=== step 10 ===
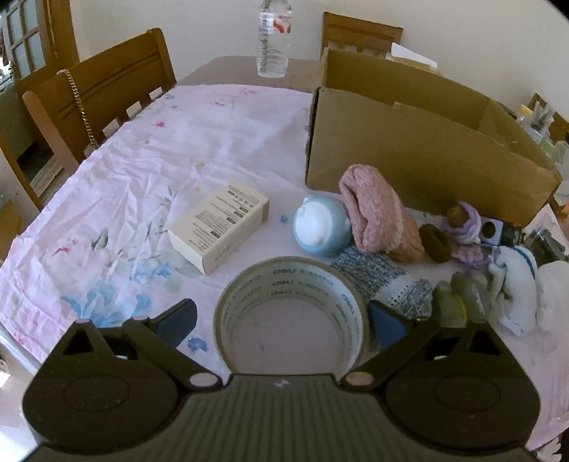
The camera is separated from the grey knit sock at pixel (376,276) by sixteen centimetres.
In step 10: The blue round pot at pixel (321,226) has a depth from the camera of eighteen centimetres.
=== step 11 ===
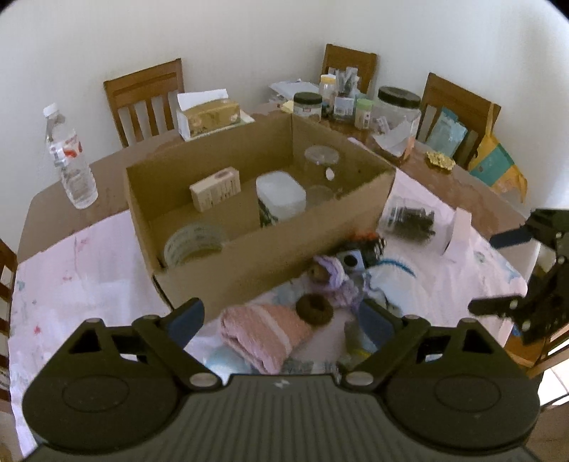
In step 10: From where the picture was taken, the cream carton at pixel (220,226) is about twenty centimetres away.
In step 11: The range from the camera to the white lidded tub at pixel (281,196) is thirty centimetres.
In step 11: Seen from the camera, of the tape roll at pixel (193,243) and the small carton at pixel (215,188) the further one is the small carton.
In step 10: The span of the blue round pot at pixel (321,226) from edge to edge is four centimetres.
